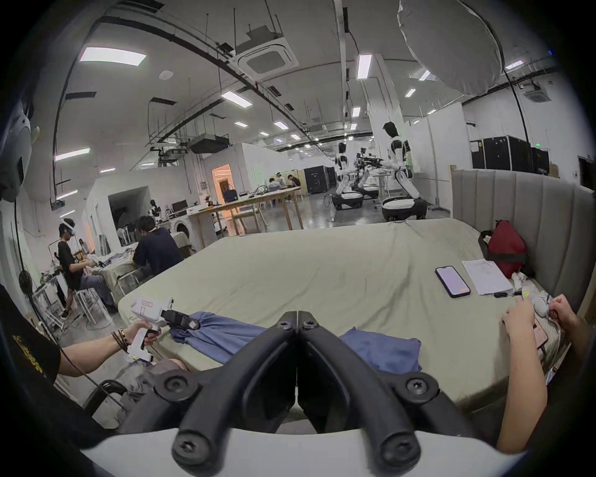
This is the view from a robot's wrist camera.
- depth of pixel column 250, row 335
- I'd estimate 0.42 m.
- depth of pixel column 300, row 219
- I'd estimate 2.84 m.
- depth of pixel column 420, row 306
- I'd estimate 0.39 m.
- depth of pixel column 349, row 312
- I'd estimate 0.45 m.
